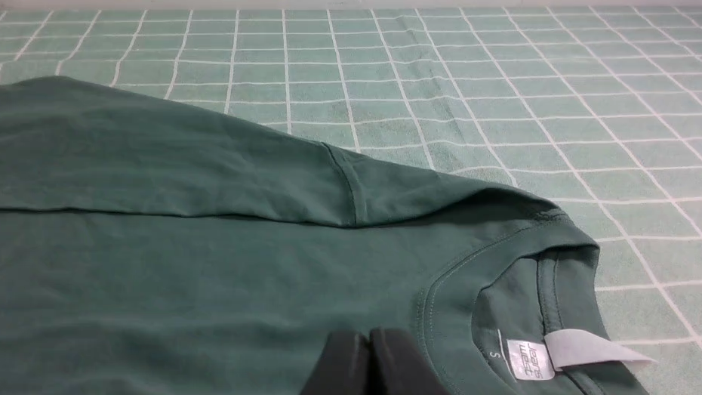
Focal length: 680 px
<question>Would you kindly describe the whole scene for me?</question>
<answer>A dark green garment lies partly folded over on a pale green surface marked with a grid of white lines. White tags are visible inside it near the lower right, and the dark tips of a gripper show at the bottom edge.</answer>
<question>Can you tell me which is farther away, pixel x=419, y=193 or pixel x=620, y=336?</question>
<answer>Pixel x=419, y=193.</answer>
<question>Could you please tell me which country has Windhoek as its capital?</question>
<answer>Namibia</answer>
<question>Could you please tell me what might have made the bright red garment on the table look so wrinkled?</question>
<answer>The garment is actually dark green, not bright red, and the photo doesn't show what caused any wrinkles.</answer>
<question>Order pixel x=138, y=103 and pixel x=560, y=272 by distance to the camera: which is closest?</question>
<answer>Pixel x=560, y=272.</answer>
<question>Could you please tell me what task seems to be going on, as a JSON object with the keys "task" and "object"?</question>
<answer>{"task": "handling or folding a garment", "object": "dark green garment"}</answer>
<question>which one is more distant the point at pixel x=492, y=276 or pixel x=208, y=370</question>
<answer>The point at pixel x=492, y=276.</answer>
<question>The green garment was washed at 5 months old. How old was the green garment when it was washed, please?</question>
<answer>5 months old</answer>
